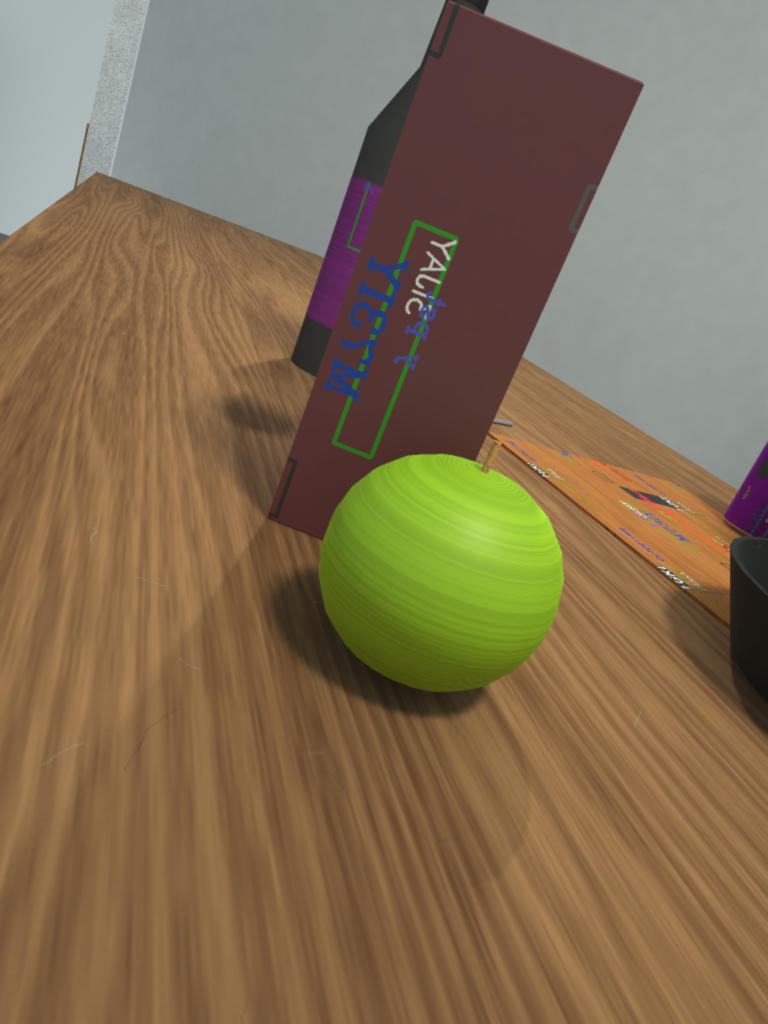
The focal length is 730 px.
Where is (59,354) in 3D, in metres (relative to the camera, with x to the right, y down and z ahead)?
(-0.179, -0.087, 0.403)

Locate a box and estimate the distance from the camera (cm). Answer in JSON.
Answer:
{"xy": [455, 256], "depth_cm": 26.8}

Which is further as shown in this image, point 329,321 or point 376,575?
point 329,321

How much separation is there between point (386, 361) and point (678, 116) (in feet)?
10.11

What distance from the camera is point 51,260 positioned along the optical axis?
0.61 meters

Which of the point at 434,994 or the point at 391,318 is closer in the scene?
the point at 434,994

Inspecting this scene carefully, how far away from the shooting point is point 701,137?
8.946 ft

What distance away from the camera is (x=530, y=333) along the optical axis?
27.4cm

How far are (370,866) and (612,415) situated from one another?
101.2 cm

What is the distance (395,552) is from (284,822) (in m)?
0.07

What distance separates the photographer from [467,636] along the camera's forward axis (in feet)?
0.66

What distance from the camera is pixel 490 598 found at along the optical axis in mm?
199

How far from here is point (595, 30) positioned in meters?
2.91

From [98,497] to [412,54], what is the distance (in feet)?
12.37

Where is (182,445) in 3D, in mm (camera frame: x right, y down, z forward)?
(-97, -32, 350)

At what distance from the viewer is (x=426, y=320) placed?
27.6 cm

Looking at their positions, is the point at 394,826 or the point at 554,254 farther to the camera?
the point at 554,254

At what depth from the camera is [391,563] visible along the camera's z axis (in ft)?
0.66
